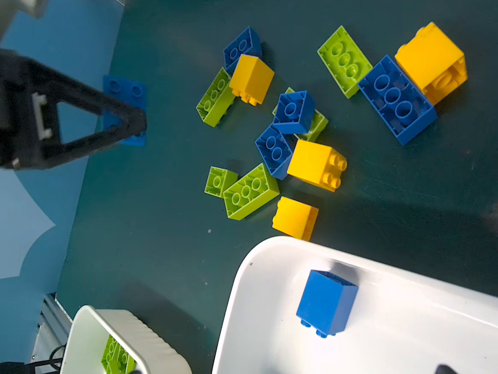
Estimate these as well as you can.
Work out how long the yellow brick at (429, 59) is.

1.9 inches.

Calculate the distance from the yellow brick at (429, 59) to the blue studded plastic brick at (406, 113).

1.5 inches.

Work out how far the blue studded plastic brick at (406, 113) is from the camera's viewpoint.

9.2 inches.

